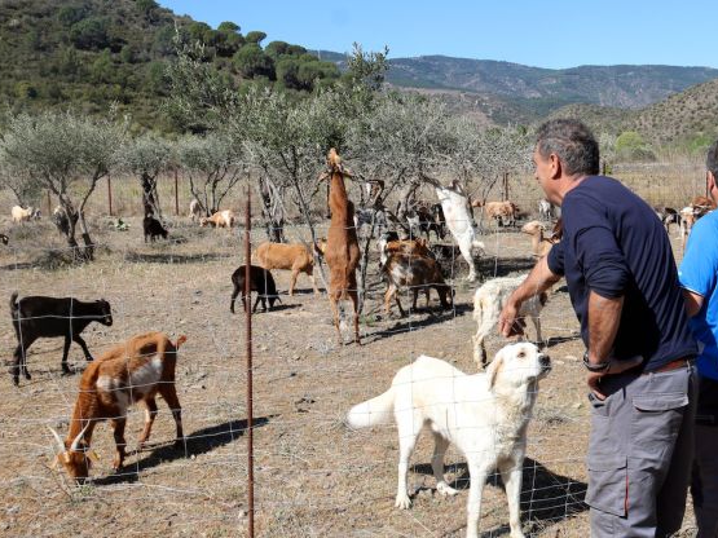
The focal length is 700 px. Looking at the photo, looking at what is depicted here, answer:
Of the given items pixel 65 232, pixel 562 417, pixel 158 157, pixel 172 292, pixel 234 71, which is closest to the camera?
pixel 562 417

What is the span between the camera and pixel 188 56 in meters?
11.8

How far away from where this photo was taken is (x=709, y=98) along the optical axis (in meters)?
59.9

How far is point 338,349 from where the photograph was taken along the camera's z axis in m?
9.12

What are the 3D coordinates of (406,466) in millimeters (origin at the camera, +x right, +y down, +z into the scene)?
(309, 1271, 4521)

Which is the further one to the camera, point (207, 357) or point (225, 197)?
point (225, 197)

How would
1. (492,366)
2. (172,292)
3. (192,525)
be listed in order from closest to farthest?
(492,366) < (192,525) < (172,292)

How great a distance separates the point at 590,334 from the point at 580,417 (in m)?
4.06

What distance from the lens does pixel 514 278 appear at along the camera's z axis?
8385mm

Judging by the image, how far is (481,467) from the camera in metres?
3.81

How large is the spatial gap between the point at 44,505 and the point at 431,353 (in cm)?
487

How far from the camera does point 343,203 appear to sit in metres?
9.26

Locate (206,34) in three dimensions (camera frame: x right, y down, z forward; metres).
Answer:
(-13.62, -21.02, 63.90)

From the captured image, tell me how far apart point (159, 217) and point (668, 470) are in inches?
953

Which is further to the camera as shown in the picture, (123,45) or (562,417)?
(123,45)

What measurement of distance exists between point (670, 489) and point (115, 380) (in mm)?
4130

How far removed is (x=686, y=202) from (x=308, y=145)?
15078 millimetres

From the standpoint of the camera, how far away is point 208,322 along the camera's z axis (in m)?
10.6

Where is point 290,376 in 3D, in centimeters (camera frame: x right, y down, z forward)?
(-75, 120, 785)

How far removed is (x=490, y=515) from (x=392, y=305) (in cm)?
739

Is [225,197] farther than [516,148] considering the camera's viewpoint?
Yes

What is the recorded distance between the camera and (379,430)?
19.8 ft

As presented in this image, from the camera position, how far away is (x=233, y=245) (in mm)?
19626
